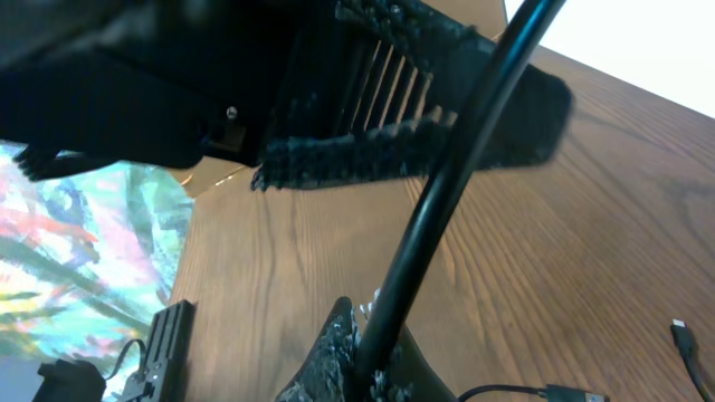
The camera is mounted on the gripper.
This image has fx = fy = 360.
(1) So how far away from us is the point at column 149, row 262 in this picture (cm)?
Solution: About 97.8 cm
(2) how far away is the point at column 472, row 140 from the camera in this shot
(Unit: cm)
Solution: About 6.9 cm
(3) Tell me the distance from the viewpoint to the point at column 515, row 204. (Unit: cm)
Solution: About 45.0 cm
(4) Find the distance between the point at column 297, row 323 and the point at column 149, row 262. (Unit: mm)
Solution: About 703 mm
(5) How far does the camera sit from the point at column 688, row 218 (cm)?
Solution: About 34.9 cm
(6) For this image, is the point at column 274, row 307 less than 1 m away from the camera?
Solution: Yes
